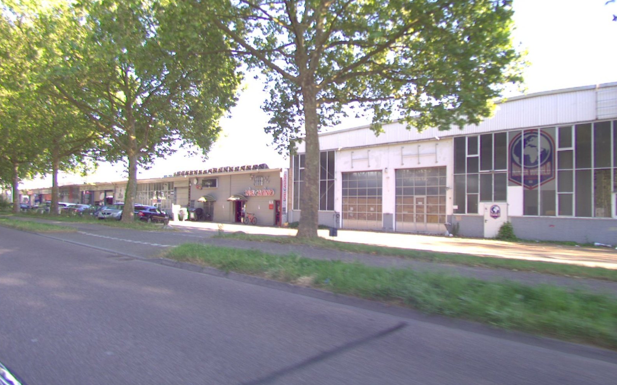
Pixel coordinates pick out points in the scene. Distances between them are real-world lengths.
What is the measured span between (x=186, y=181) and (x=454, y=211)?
34114 millimetres

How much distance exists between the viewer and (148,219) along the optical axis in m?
20.3

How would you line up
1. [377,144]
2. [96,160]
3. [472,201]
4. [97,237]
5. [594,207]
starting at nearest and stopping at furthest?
1. [97,237]
2. [594,207]
3. [472,201]
4. [377,144]
5. [96,160]

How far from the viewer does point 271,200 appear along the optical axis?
36.8 m

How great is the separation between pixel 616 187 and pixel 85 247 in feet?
75.5

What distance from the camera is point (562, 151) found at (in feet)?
67.2

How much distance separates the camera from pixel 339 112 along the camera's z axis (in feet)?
70.9

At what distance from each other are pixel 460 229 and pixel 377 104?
28.9ft

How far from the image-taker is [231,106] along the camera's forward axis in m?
21.9

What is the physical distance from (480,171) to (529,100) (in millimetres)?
4700

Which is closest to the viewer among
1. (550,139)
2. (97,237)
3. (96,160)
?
(97,237)

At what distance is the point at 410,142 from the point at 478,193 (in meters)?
5.93

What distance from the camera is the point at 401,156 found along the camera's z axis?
27.5 meters

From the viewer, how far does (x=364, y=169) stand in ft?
98.5

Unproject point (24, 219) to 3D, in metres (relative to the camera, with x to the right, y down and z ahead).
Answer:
(-15.18, 1.44, 21.34)

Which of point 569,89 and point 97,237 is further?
point 569,89

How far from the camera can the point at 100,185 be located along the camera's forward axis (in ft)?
221

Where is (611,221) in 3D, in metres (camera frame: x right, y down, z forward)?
(15.37, 1.42, 18.97)

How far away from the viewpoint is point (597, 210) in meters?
19.4

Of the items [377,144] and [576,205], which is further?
[377,144]

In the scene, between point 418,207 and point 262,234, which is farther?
point 418,207

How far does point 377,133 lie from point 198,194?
82.0 ft

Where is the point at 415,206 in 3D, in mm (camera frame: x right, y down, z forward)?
(7562, 917, 26976)
